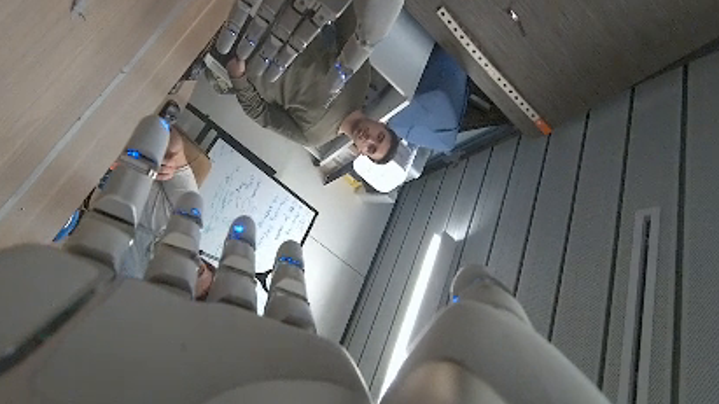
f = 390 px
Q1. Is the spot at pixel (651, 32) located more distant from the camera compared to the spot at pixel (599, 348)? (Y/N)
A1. Y

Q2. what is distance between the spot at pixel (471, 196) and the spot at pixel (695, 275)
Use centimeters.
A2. ~116 cm

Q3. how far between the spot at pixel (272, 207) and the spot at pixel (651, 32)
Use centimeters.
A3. ~192 cm

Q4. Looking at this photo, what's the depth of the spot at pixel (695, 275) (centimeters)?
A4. ~136 cm

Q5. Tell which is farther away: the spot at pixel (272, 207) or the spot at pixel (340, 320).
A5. the spot at pixel (340, 320)

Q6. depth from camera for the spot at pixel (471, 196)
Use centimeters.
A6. ~243 cm

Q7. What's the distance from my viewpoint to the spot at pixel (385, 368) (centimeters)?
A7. ~219 cm

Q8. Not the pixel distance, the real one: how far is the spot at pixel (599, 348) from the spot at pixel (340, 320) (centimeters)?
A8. ~155 cm

